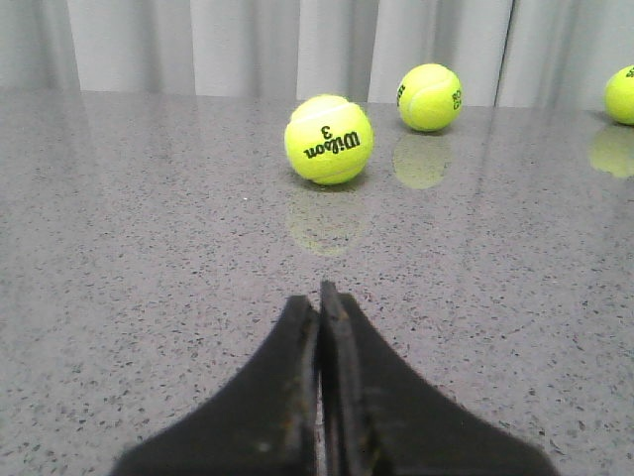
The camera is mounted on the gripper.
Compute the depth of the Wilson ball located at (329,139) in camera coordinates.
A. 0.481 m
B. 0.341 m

B

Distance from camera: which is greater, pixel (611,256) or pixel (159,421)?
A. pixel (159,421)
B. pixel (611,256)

B

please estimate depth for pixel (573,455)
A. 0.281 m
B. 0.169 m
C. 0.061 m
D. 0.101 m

B

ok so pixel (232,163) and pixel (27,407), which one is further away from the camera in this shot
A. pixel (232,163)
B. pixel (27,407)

A

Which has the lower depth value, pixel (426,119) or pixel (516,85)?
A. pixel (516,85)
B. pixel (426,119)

B

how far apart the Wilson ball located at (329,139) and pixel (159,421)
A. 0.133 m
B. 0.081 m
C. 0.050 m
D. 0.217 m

D

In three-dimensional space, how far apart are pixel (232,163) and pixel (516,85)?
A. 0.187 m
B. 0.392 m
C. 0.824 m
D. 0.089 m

B

